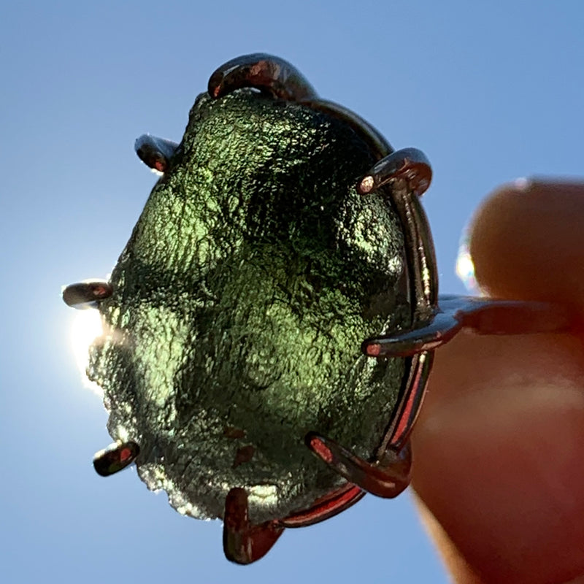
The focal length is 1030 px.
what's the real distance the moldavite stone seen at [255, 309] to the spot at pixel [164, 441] 0.9 centimetres.
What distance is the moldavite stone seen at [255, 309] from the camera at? 5.4 centimetres.
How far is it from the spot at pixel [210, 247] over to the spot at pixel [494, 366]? 2.7 centimetres.
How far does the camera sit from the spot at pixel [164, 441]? 5.5 centimetres.
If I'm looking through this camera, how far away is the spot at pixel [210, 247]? 5.5 centimetres.
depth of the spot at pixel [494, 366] 7.3 centimetres.
